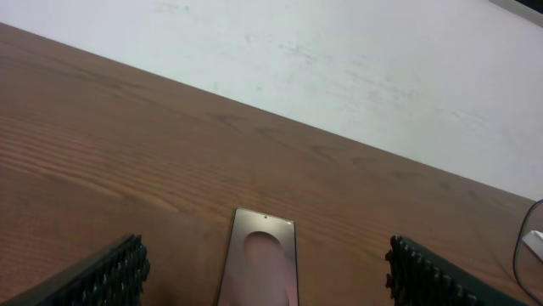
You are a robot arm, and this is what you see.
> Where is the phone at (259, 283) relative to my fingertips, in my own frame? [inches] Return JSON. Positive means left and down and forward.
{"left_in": 0.5, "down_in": 6.3, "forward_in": 4.5}
